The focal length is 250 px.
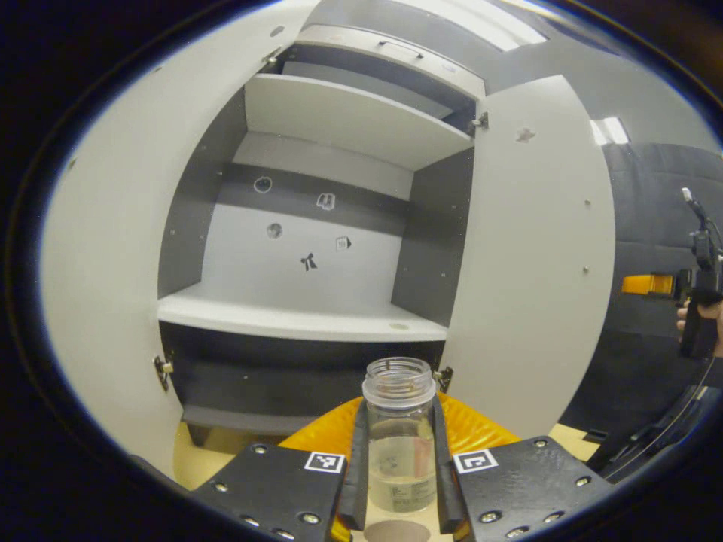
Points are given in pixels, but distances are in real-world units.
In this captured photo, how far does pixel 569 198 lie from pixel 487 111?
345 mm

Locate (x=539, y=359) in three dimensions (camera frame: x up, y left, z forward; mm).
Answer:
(-130, -225, 227)

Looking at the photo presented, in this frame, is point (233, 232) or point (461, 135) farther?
point (233, 232)

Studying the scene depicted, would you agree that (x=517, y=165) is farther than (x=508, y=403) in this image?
Yes

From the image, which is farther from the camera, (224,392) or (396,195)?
(396,195)

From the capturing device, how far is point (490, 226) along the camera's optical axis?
361 millimetres

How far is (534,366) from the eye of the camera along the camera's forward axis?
231 mm

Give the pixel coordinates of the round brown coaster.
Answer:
[397, 531]

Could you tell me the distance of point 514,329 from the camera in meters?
0.28

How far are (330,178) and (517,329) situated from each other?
0.58 metres

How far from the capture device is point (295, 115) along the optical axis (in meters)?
0.43

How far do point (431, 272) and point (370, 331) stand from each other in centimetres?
23.2

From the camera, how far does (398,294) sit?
645 millimetres

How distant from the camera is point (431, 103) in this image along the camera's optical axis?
48.6 cm

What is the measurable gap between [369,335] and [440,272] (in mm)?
226

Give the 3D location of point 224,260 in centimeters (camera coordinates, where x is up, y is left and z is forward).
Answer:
(3.2, 34.1, 52.5)

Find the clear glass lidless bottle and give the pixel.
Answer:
(400,436)

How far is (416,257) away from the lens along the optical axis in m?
0.59

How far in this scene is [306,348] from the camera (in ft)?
1.95
